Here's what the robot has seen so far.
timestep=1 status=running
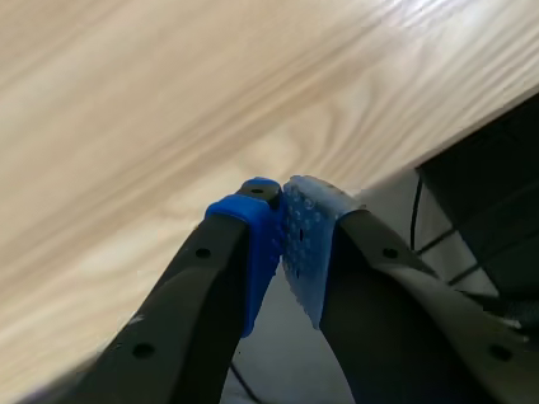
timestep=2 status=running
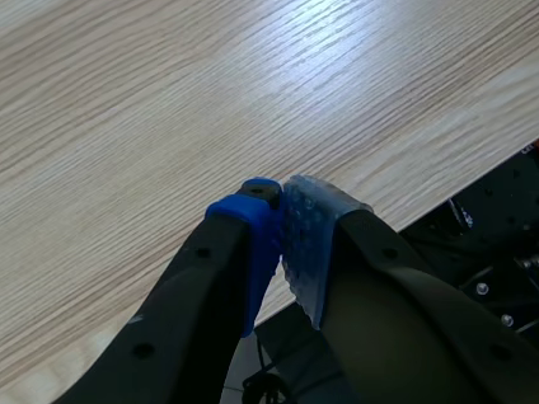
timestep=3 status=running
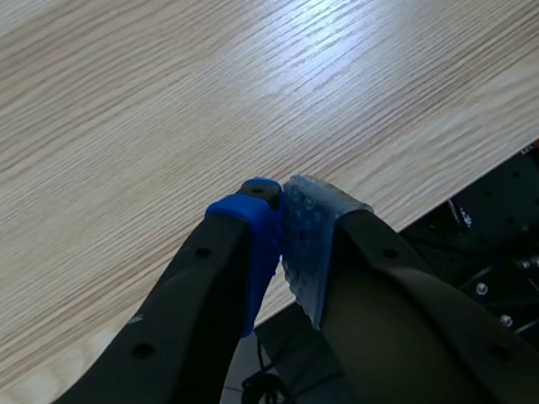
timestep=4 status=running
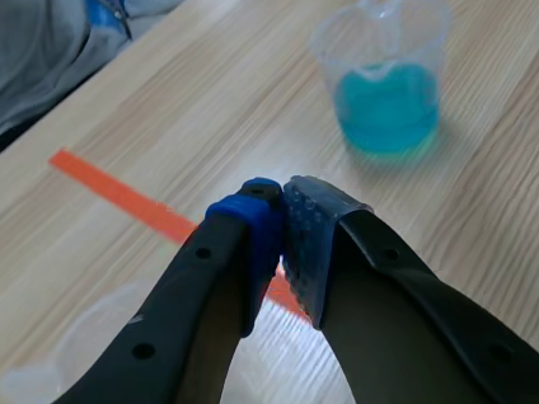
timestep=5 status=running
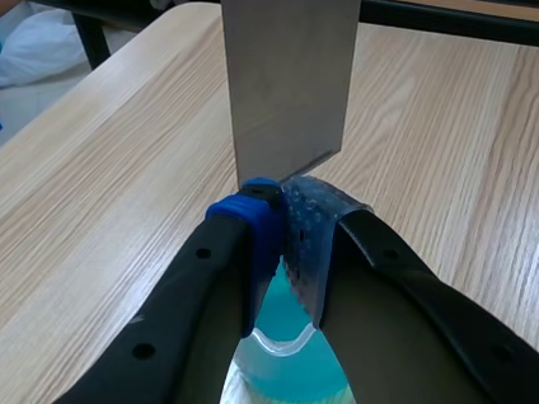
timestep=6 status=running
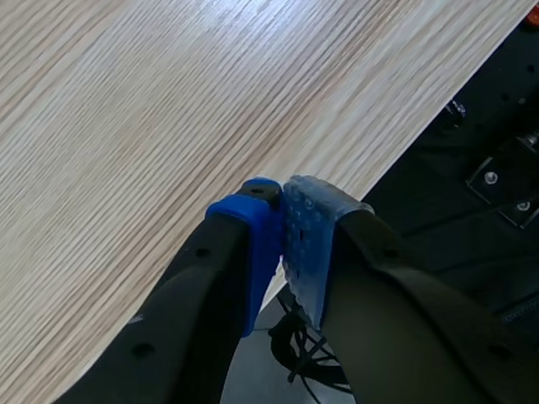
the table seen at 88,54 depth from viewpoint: 195 mm
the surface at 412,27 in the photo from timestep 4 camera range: 371 mm
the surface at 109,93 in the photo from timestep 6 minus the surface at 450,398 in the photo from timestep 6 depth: 124 mm
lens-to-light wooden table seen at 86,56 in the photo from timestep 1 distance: 207 mm
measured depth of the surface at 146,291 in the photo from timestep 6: 187 mm
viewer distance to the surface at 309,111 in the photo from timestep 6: 186 mm
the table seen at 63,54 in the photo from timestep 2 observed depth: 254 mm
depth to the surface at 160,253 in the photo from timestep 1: 188 mm
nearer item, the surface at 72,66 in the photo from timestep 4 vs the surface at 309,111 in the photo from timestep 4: the surface at 309,111 in the photo from timestep 4
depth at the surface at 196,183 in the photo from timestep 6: 188 mm
